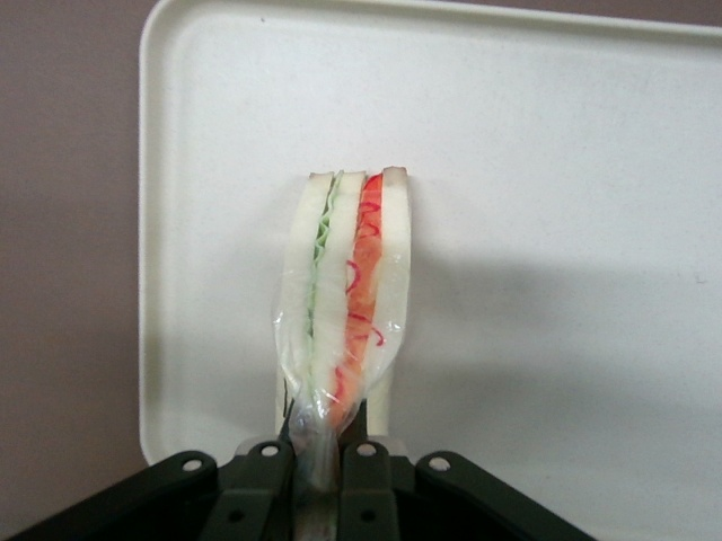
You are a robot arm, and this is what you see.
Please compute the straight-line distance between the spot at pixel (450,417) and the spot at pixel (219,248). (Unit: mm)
155 millimetres
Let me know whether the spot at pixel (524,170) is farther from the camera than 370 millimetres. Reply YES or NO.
NO
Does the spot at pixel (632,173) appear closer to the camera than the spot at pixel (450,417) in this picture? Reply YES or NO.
YES
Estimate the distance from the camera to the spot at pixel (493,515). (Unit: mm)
91 millimetres
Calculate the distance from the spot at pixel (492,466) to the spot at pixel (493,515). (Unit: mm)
170 millimetres
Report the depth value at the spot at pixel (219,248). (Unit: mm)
230 millimetres
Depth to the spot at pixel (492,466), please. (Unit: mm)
245 millimetres
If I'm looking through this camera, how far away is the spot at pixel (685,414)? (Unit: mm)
231 millimetres
